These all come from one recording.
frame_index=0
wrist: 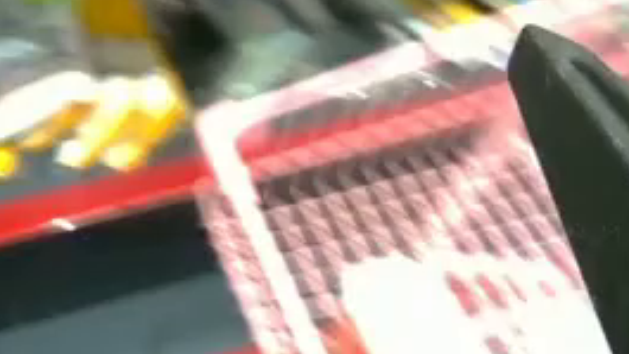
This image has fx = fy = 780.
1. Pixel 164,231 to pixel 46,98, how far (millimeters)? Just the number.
457
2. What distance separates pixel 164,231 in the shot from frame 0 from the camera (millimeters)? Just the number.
1184
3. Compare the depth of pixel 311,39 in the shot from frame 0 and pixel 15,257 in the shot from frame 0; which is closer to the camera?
pixel 311,39 in the shot from frame 0
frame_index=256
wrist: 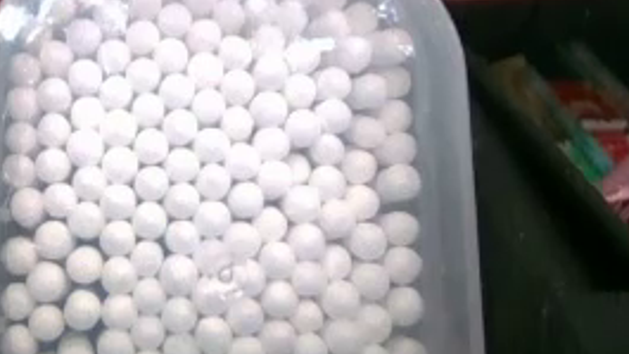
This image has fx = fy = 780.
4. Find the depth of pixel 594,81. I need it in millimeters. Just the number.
1179
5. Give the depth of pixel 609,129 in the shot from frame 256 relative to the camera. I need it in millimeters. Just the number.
1123
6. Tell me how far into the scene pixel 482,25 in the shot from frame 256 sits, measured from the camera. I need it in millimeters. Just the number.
1119
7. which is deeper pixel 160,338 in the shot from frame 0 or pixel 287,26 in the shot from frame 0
pixel 160,338 in the shot from frame 0
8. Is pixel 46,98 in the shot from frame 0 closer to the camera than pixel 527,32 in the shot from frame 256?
Yep
